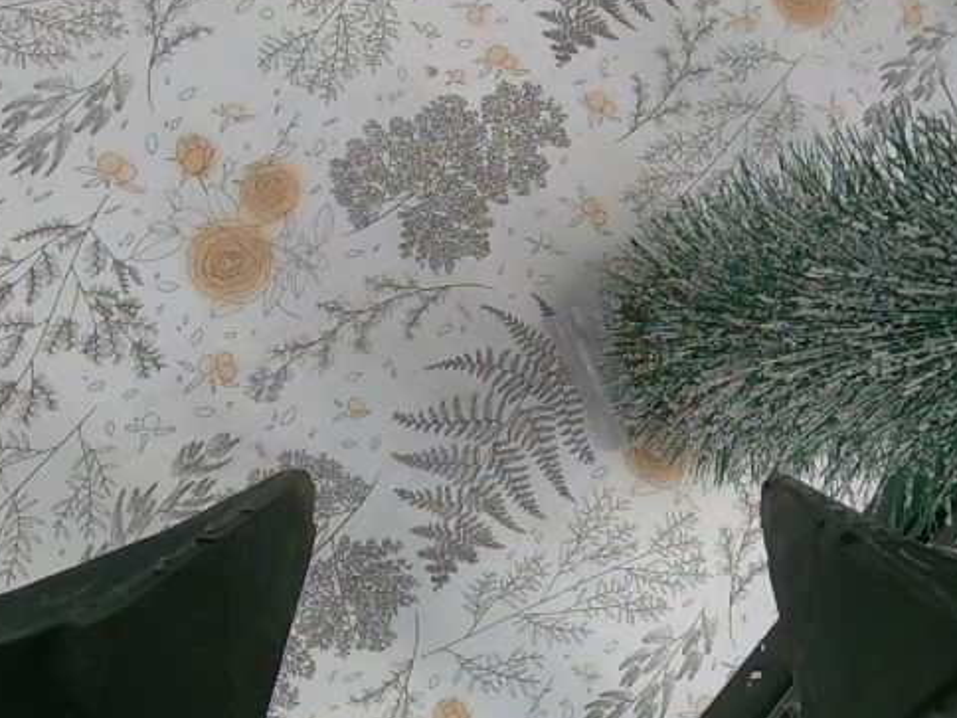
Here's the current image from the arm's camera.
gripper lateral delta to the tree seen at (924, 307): Right 8.9 cm.
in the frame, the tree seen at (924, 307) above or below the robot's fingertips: Above.
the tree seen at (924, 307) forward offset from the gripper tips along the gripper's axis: 4.8 cm.
